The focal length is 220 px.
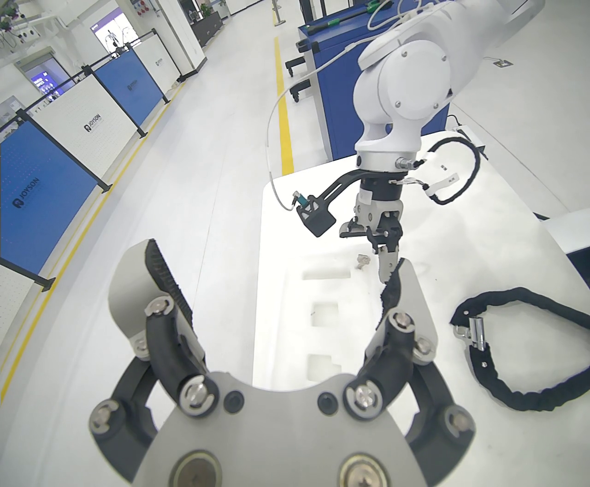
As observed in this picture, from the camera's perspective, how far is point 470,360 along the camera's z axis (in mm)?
317

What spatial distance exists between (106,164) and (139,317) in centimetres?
400.9

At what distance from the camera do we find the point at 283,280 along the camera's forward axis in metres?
0.478

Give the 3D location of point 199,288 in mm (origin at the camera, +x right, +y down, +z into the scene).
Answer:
(-523, 255, 1388)

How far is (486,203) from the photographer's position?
0.451 m

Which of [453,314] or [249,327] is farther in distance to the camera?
[249,327]

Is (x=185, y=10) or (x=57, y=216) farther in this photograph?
(x=185, y=10)

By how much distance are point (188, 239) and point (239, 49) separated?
18.842ft

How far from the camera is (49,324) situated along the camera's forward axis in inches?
67.44

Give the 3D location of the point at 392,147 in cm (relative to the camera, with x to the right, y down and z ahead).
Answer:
(12.8, -11.7, 25.2)

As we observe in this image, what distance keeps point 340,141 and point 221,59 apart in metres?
5.930

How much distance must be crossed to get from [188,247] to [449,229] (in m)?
1.595

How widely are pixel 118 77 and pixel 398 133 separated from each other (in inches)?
194.81

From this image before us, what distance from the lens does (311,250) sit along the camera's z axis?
498 mm

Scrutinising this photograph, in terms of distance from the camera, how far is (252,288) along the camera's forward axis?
49.55 inches

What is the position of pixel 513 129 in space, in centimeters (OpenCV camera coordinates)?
(148.9, -76.2, 129.0)

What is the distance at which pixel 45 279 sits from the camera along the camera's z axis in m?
2.099

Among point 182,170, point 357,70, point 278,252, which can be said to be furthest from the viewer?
point 182,170

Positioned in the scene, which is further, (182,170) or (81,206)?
(81,206)

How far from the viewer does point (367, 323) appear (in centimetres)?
36.8

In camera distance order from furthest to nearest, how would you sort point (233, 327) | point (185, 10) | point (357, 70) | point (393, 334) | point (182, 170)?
point (185, 10) > point (182, 170) > point (233, 327) > point (357, 70) > point (393, 334)

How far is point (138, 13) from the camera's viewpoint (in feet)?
12.407

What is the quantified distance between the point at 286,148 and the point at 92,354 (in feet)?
6.993
